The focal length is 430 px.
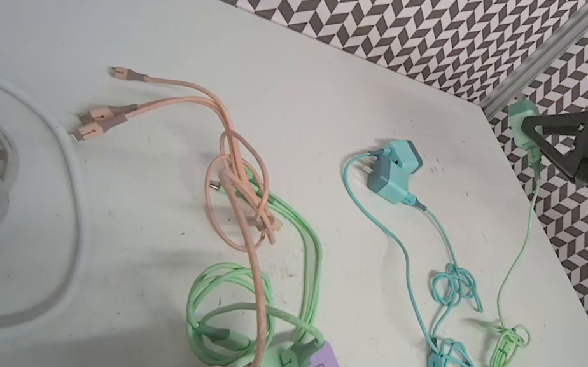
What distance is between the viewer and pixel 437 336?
17.44 inches

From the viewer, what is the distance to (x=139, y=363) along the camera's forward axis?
1.007 ft

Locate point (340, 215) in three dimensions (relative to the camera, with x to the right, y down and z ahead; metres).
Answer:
(0.055, 0.035, 0.474)

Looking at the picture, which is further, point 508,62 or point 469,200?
point 508,62

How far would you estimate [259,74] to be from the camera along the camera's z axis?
1.761ft

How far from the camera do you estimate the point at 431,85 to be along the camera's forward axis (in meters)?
0.823

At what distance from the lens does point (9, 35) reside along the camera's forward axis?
40.5 cm

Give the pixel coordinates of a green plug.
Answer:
[520, 111]

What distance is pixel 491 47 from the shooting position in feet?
2.537

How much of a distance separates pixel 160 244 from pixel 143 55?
0.629 feet

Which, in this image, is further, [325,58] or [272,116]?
[325,58]

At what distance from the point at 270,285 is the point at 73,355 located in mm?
139

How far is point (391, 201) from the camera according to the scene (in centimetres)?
53.2

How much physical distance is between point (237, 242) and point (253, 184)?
2.27 inches

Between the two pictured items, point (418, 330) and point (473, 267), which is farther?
point (473, 267)

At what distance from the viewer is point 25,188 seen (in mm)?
340

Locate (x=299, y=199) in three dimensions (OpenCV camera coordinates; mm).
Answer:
(11, 18, 457)

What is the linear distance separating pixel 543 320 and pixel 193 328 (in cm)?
51.8
